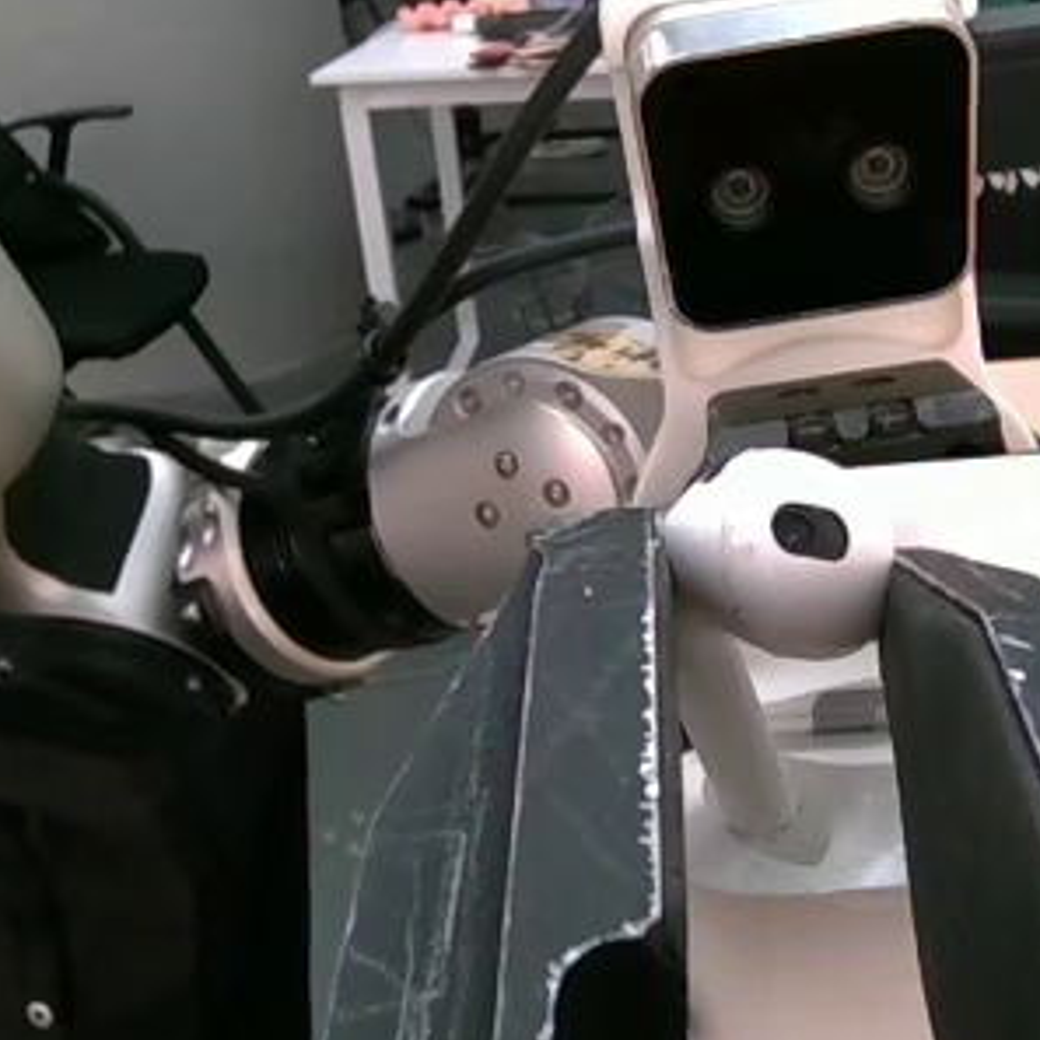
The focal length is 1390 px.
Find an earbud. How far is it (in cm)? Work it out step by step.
Position in the image: (782, 548)
Endpoints: (779, 453), (779, 653)
Apparent size = 653 - 453 = 200 px
Real size ≈ 1.5 cm
Depth = focal length × real size / apparent size = 1390 × 1.5 / 200 = 10.4 cm
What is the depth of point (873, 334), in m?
0.183
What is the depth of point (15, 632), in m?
0.307
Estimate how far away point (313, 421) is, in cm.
30.0
